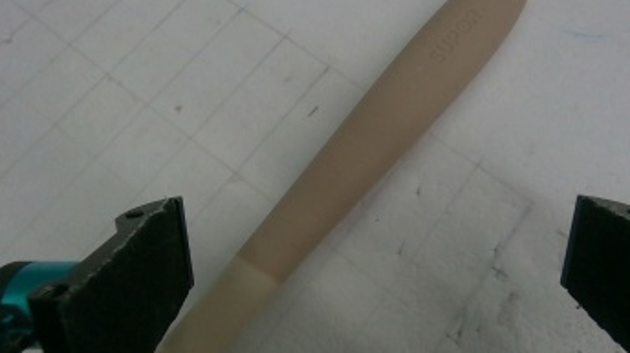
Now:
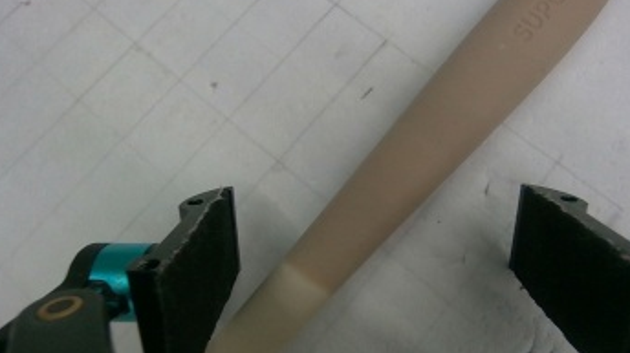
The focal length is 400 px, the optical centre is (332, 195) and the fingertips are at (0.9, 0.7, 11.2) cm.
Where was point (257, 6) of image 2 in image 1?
[216, 39]
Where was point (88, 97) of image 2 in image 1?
[64, 123]
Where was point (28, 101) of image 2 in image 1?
[8, 127]
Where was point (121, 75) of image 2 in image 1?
[94, 102]
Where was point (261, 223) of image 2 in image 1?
[221, 227]
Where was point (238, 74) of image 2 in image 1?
[200, 98]
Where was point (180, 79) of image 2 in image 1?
[148, 104]
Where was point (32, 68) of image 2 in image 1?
[11, 98]
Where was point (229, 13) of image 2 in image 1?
[192, 46]
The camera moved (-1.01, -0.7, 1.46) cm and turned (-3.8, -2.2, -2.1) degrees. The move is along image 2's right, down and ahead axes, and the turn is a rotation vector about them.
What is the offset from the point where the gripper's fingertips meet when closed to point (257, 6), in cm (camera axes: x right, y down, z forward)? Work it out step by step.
Same point in image 1: (216, 39)
Lens distortion: small
With the camera's turn undone = (216, 39) rotated by (3.8, 2.2, 2.1) degrees = (236, 5)
Parallax in x = 236 - 257 = -21 px
Pixels from centre = 236 - 332 = -96 px
Depth = (focal length * move right - pixels from centre * move ahead) / parallax = (400 * (-1.01) - (-96) * 1.46) / (-21) = (-404 - (-140.16)) / (-21) = -263.84 / (-21) = 12.6 cm
Right of the camera = (x - centre x) * depth / focal length = (257 - 332) * 12.6 / 400 = -2.4 cm
Down from the camera = (y - centre y) * depth / focal length = (6 - 195) * 12.6 / 400 = -6.0 cm
Offset = (right, down, depth) - fingertips = (-2.4, -6.0, 12.6) - (0.9, 0.7, 11.2) = (-3.3, -6.7, 1.4) cm
Would the fingertips close on that exact spot? no
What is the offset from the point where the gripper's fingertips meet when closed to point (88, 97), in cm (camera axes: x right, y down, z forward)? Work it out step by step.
Same point in image 1: (64, 123)
Lens distortion: small
With the camera's turn undone = (64, 123) rotated by (3.8, 2.2, 2.1) degrees = (85, 88)
Parallax in y = 88 - 97 = -9 px, too small to triangulate
Estimated depth ≈ 11.8 cm
Right of the camera = (x - centre x) * depth / focal length = (88 - 332) * 11.8 / 400 = -7.2 cm
Down from the camera = (y - centre y) * depth / focal length = (97 - 195) * 11.8 / 400 = -2.9 cm
Offset = (right, down, depth) - fingertips = (-7.2, -2.9, 11.8) - (0.9, 0.7, 11.2) = (-8.1, -3.6, 0.6) cm
Would the fingertips close on that exact spot? no
